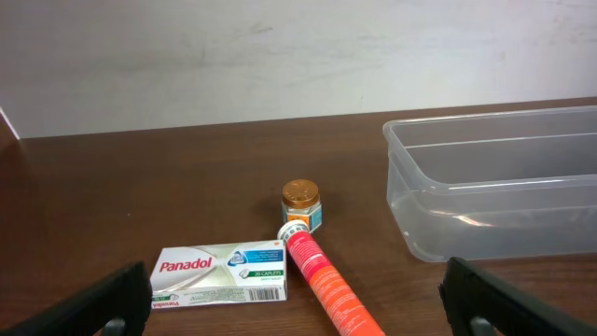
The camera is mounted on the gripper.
Image question: is the box at pixel (227, 273) up or down from the jar?
down
Quick one: left or right to back the gripper off from the box at pixel (227, 273)?
right
